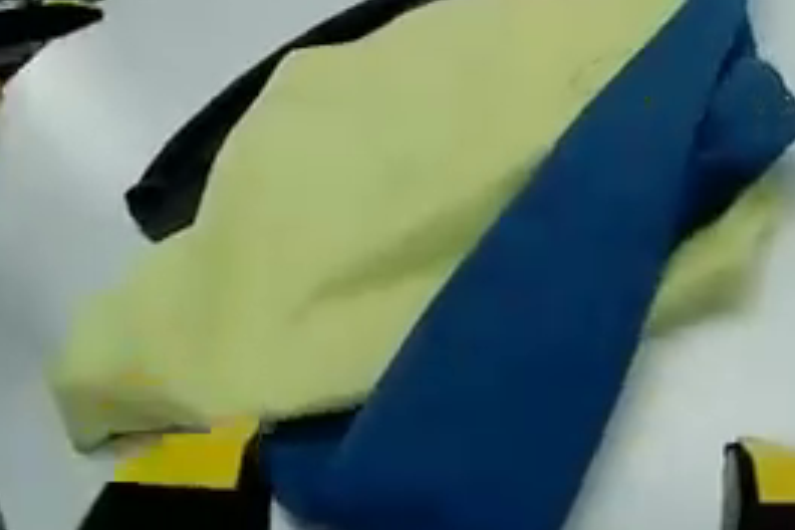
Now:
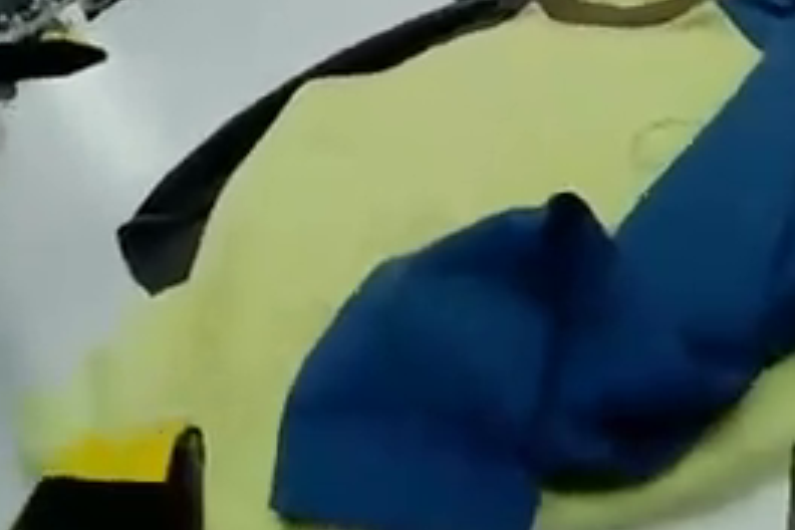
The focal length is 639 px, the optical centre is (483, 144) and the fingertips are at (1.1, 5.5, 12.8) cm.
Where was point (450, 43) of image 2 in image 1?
[417, 10]
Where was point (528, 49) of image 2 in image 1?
[484, 10]
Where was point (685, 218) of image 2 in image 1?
[613, 132]
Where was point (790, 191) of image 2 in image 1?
[703, 101]
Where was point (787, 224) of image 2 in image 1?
[699, 126]
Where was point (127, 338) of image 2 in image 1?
[136, 281]
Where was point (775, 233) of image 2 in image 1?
[689, 136]
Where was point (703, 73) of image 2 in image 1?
[635, 16]
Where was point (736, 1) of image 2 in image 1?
out of view
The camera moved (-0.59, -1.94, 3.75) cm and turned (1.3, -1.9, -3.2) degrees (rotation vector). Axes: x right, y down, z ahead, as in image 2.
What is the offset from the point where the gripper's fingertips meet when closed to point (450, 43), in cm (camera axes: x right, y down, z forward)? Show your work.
Same point in image 1: (417, 10)
Lens distortion: too large to triangulate
Estimated depth: about 36.4 cm
Right of the camera = (x - centre x) * depth / focal length = (450 - 483) * 36.4 / 639 = -1.9 cm
Down from the camera = (y - centre y) * depth / focal length = (43 - 144) * 36.4 / 639 = -5.8 cm
Offset = (right, down, depth) - fingertips = (-1.9, -5.8, 36.4) - (1.1, 5.5, 12.8) = (-3.0, -11.3, 23.6) cm
Is that point where the fingertips would close? no
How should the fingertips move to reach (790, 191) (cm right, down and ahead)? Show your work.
Same point in image 1: (703, 101)
Lens distortion: too large to triangulate
Estimated depth: about 16.8 cm
Right of the camera: about 8.8 cm
Down from the camera: about 1.3 cm
Offset = (right, down, depth) - fingertips = (8.8, 1.3, 16.8) - (1.1, 5.5, 12.8) = (7.7, -4.2, 4.0) cm
Is that point where the fingertips would close? no
